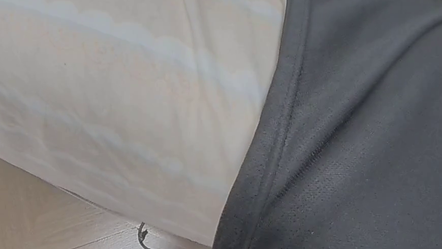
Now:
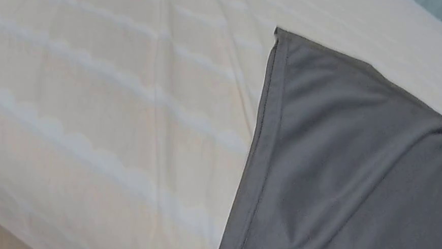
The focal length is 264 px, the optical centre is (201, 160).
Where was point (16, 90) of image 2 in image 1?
out of view
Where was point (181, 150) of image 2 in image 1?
[214, 18]
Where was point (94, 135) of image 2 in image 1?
[113, 10]
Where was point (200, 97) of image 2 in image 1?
out of view
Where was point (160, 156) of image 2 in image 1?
[192, 23]
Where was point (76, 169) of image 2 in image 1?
[98, 45]
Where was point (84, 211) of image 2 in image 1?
[111, 90]
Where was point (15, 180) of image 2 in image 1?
[26, 76]
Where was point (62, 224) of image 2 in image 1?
[84, 115]
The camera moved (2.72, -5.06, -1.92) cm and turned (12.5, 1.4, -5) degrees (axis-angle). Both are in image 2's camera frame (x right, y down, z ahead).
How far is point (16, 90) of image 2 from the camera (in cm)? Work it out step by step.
Same point in image 1: out of view, so can't triangulate
Estimated depth ≈ 19.8 cm
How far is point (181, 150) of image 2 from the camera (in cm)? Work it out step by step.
Same point in image 1: (214, 18)
Lens distortion: too large to triangulate
Estimated depth ≈ 20.5 cm
